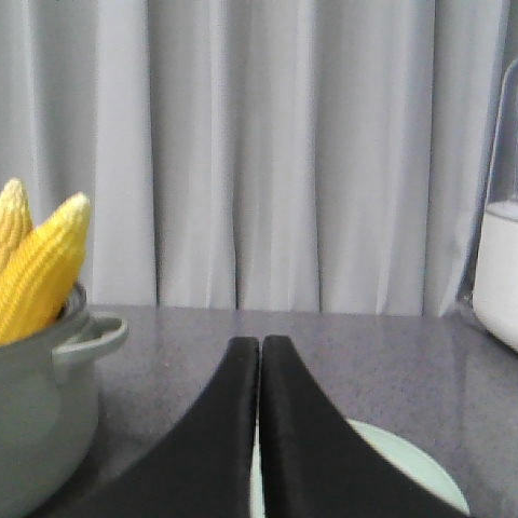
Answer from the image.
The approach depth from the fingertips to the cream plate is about 0.22 m.
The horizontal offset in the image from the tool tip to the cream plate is 0.11 m to the right.
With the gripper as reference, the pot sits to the left.
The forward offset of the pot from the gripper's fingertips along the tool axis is 0.17 m.
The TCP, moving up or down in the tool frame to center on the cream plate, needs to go 0.23 m down.
